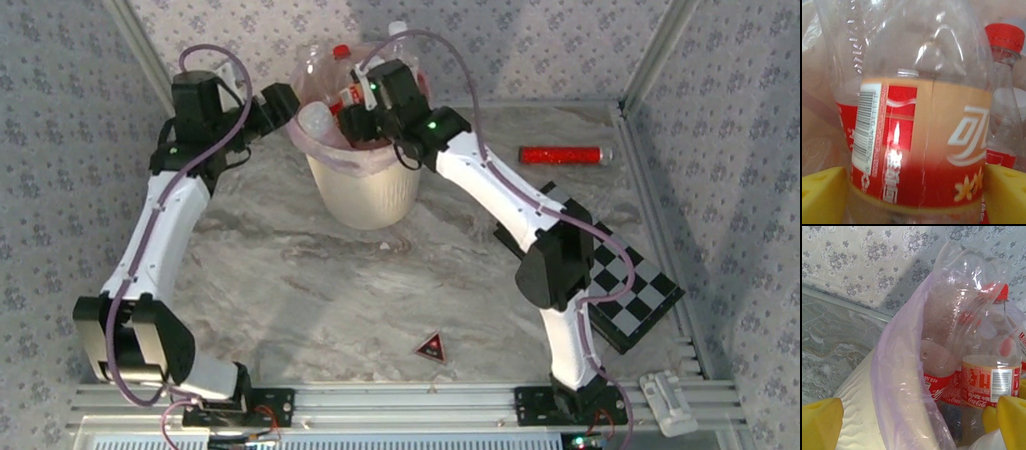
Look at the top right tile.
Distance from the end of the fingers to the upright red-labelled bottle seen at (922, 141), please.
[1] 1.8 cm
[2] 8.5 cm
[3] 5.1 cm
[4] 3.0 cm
4
